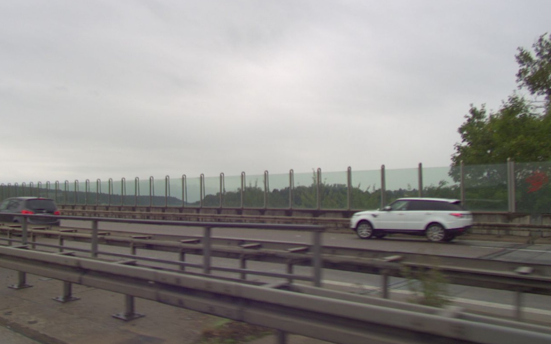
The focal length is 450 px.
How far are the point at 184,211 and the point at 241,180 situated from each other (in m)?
6.32

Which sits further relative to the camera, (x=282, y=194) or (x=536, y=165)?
(x=282, y=194)

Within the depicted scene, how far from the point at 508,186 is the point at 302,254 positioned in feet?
54.7

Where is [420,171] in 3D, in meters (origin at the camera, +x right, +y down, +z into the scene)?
(7.50, 0.00, 24.94)

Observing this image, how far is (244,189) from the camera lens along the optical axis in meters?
31.7

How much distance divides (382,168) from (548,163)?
778cm

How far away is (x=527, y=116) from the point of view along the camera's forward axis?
84.1ft

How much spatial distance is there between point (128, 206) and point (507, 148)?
2906 cm

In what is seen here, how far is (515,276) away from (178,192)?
24.2 metres

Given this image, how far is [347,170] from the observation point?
27029 millimetres

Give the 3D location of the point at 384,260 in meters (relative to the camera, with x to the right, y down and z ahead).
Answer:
(2.76, 2.23, 12.09)

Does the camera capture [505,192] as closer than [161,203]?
Yes

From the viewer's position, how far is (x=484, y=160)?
2582 centimetres

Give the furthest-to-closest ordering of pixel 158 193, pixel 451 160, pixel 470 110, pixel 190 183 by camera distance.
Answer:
pixel 158 193, pixel 190 183, pixel 470 110, pixel 451 160

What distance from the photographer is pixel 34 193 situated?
49.2 metres

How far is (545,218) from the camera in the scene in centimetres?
2163

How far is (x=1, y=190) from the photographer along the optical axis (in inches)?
2137

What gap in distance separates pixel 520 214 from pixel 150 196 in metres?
27.5

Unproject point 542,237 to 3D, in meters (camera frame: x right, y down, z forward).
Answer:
(11.58, 2.85, 21.50)

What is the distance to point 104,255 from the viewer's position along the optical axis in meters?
12.0

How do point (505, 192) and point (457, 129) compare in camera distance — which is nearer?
point (505, 192)

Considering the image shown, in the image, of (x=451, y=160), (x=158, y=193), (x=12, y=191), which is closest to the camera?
(x=451, y=160)

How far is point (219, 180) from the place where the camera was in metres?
32.6
